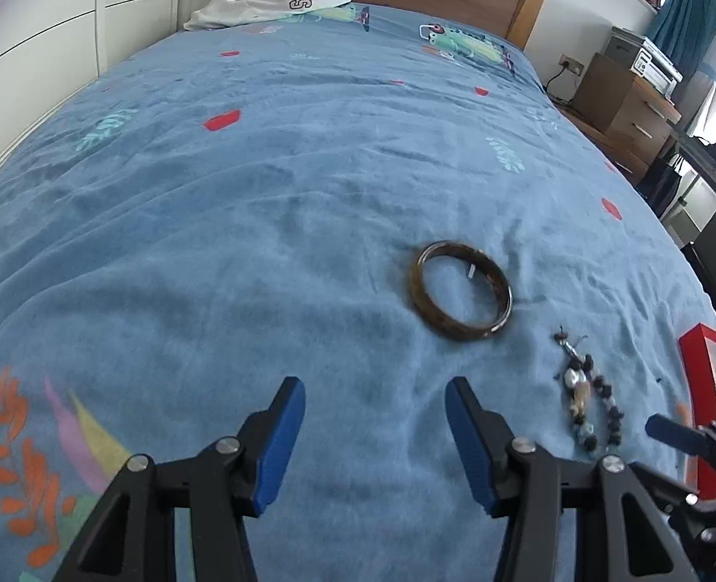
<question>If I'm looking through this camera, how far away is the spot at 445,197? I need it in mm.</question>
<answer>Approx. 260 millimeters.</answer>
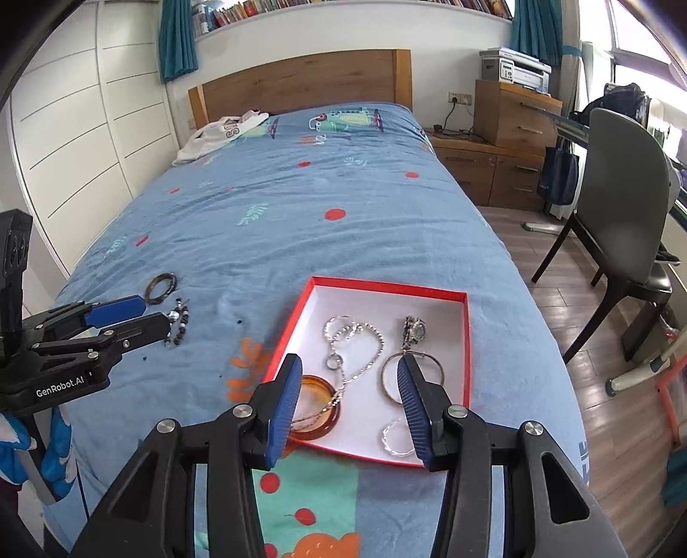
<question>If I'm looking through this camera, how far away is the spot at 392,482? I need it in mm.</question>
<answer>Approx. 197 millimeters.</answer>
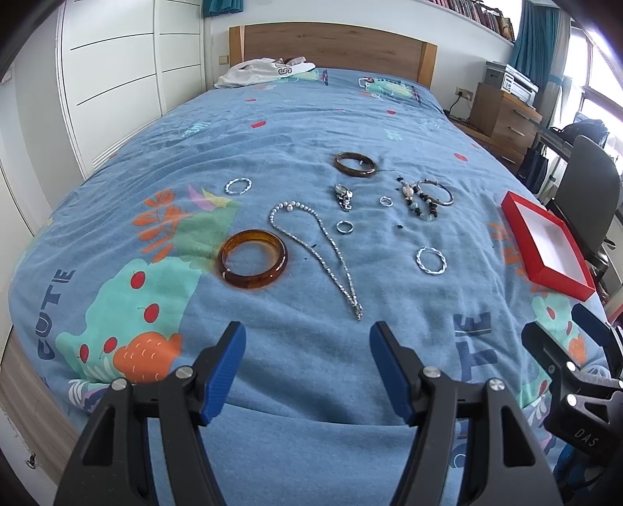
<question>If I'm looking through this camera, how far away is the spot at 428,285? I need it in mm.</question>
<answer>Approx. 235 millimeters.</answer>
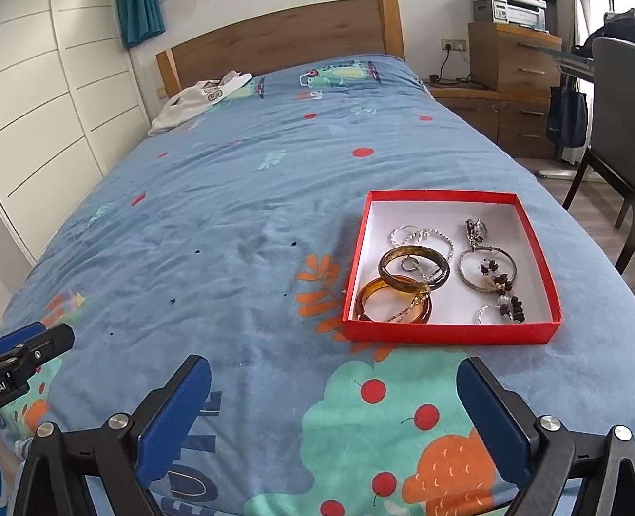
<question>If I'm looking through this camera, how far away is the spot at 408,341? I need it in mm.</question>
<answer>Approx. 255 millimeters.</answer>
